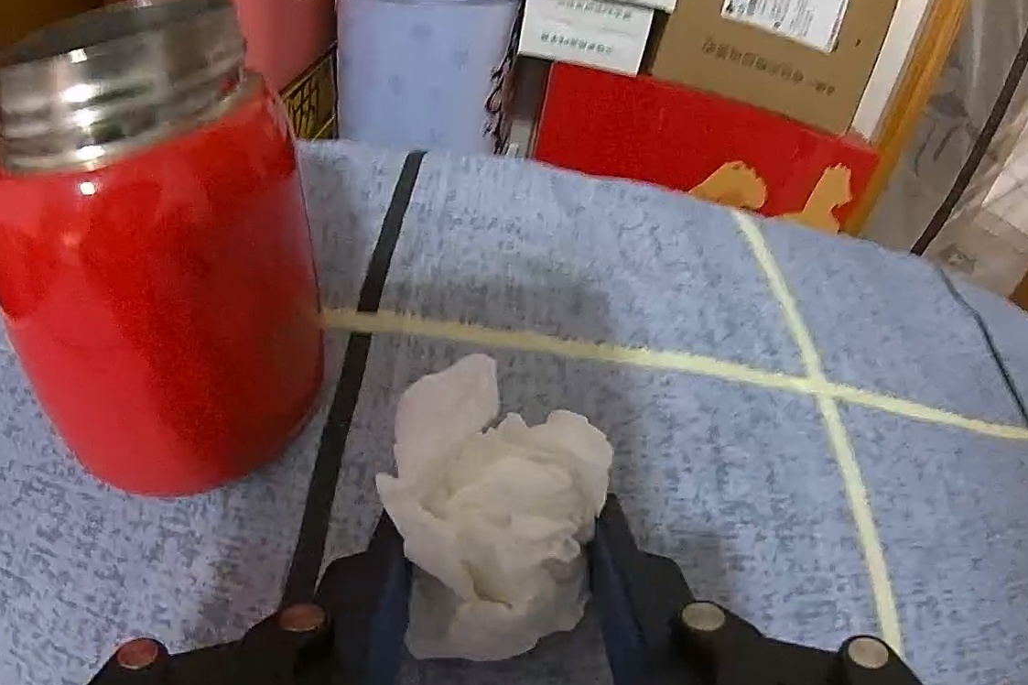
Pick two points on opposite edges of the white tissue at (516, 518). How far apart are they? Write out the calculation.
Actual size ≈ 4.2 cm
Edges: (378, 491), (592, 534)
Size in pixels = √((592 − 378)² + (534 − 491)²) = 218 px
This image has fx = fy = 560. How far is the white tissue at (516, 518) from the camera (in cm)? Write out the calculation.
Depth = focal length × actual size / size in pixels = 560 × 4.2 / 218 = 10.8 cm
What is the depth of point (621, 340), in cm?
17.6
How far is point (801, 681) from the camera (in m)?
0.06
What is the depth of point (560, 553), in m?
0.10
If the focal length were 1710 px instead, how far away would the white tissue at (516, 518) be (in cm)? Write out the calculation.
Depth = focal length × actual size / size in pixels = 1710 × 4.2 / 218 = 32.9 cm
